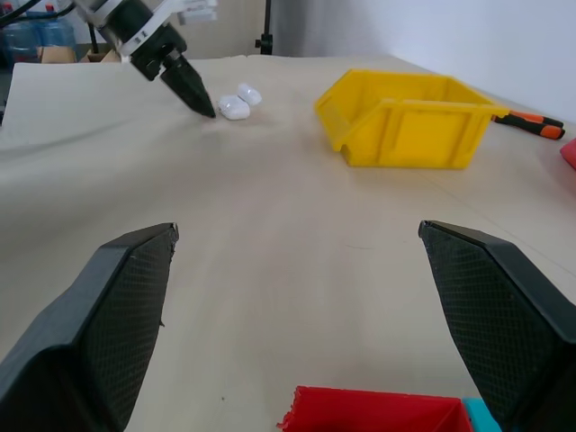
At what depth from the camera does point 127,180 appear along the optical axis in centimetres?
33.2

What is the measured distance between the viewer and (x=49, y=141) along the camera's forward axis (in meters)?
0.382

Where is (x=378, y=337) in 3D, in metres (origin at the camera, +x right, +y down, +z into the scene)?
(0.056, 0.073, 0.212)

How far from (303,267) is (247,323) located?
6.2cm

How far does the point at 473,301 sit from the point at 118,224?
0.264m

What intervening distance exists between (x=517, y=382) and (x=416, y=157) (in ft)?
1.175

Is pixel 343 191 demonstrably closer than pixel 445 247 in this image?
No

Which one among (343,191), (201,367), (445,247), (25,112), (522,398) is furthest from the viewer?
(25,112)

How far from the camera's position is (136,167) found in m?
0.352

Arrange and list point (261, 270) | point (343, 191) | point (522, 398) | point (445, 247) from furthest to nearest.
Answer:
point (343, 191) > point (261, 270) > point (445, 247) > point (522, 398)

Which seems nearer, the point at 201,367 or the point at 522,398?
the point at 522,398

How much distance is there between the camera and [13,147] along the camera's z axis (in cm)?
36.5

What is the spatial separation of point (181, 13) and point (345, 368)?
1.217 ft

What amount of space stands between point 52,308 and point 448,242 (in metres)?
0.085

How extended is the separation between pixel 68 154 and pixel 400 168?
35.2cm

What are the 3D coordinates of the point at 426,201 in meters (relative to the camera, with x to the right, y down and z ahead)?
(0.139, -0.014, 0.348)

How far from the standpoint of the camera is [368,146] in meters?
0.377

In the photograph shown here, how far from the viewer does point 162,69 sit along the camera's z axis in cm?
40.2

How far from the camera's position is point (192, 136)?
1.386 feet

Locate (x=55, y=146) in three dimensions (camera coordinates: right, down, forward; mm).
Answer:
(-241, -74, 375)

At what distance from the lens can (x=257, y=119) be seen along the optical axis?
1.581 feet

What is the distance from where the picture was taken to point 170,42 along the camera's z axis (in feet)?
1.219

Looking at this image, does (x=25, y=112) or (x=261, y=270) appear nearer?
(x=261, y=270)
